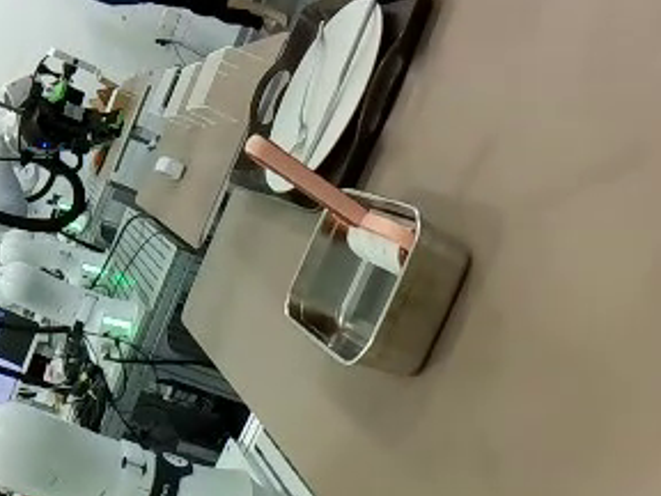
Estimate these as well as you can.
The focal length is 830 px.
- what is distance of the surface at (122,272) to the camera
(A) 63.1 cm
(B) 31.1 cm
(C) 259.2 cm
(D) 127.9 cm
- C
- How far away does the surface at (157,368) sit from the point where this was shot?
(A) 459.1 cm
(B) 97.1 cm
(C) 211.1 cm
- C
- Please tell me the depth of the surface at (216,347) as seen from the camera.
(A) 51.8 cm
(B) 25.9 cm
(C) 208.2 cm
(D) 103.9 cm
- D
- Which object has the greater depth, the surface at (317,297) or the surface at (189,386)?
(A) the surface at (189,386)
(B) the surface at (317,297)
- A
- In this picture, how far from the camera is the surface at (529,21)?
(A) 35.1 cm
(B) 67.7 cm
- B
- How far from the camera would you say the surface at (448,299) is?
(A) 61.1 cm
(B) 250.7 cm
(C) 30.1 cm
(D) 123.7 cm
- A
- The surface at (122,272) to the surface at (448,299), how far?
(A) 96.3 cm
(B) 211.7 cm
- B
